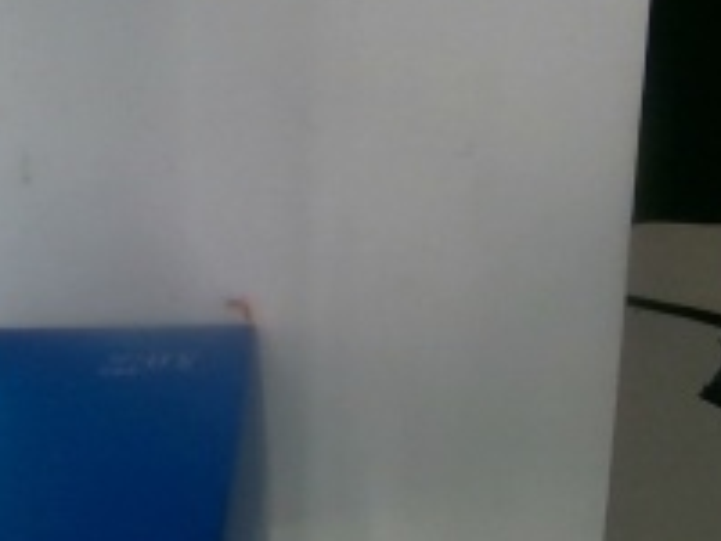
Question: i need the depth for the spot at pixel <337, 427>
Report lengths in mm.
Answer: Estimated at 324 mm.

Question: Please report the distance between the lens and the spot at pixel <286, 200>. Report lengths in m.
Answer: It's about 0.286 m away.

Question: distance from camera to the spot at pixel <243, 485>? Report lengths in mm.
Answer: The camera is 243 mm from the spot at pixel <243, 485>.

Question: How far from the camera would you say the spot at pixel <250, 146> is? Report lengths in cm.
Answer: Somewhere near 27.8 cm.

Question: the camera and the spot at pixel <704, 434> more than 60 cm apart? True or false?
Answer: true

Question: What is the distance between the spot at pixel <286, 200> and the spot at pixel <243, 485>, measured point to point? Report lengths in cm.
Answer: They're about 10.2 cm apart.

